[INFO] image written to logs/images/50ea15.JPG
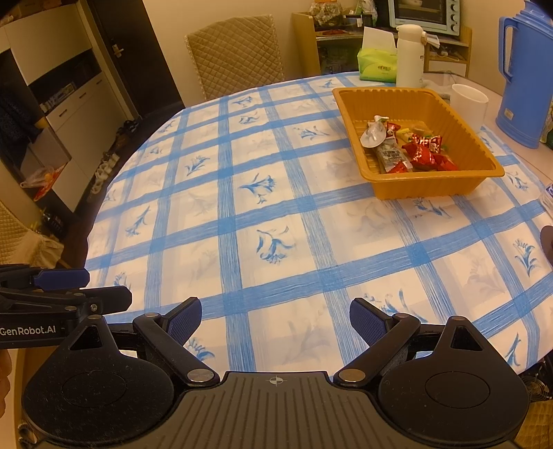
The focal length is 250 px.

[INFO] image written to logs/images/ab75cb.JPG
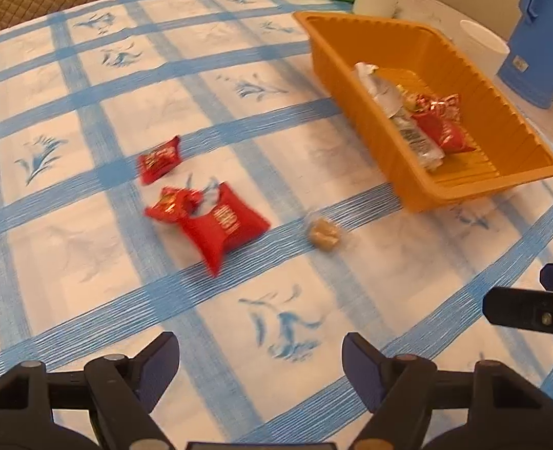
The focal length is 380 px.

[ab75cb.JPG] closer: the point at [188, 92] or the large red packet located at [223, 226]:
large red packet located at [223, 226]
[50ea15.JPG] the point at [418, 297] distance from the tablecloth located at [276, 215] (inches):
8.2
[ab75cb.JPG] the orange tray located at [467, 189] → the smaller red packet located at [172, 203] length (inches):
8.6
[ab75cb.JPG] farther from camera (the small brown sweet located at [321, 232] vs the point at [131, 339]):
small brown sweet located at [321, 232]
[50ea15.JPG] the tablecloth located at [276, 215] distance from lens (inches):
13.7
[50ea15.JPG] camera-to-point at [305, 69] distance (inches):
46.5
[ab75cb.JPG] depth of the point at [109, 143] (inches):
12.3
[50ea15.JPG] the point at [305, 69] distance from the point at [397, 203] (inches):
48.1
